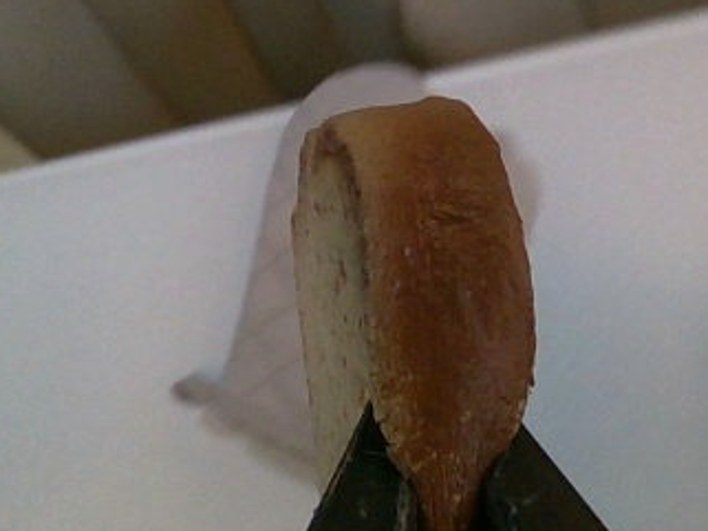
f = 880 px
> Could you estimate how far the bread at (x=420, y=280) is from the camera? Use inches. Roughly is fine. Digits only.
3
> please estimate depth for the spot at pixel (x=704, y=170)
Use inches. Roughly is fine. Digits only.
19
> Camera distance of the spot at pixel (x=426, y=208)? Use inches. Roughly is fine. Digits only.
4
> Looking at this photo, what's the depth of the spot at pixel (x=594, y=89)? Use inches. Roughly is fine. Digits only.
22
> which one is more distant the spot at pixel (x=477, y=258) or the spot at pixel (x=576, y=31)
spot at pixel (x=576, y=31)
